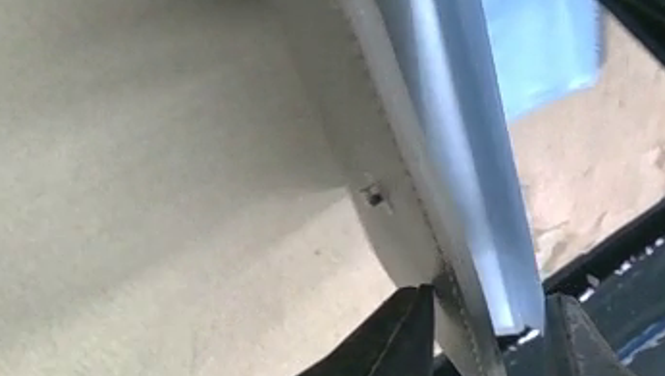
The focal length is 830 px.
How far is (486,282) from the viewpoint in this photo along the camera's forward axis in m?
0.134

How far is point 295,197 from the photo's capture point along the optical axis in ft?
0.701

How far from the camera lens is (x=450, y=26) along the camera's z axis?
98 mm

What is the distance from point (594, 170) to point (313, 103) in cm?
12.4

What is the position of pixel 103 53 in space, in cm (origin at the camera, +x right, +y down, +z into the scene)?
(-4.1, -2.5, 16.8)

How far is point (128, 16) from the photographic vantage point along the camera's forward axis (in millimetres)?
166

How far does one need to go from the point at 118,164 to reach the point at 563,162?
13.9 cm

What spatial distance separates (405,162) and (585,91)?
14.9 cm

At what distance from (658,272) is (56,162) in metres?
0.245

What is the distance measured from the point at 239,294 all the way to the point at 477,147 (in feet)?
0.406

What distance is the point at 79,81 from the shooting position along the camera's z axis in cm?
17.0

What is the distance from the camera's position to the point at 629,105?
259mm

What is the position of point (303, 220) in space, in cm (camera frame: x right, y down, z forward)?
(-0.6, 0.8, 22.0)

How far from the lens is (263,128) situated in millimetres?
196

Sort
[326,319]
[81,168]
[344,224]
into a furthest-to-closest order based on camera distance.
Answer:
[326,319] > [344,224] > [81,168]

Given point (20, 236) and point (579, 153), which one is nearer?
point (20, 236)

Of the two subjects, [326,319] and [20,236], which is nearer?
[20,236]

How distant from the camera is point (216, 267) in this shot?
0.215 meters

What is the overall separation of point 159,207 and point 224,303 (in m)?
0.039

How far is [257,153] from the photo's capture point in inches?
7.86

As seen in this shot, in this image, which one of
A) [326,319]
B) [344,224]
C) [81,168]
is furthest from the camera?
[326,319]

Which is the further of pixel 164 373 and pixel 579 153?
pixel 579 153

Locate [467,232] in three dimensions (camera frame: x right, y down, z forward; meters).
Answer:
(0.021, 0.007, 0.125)
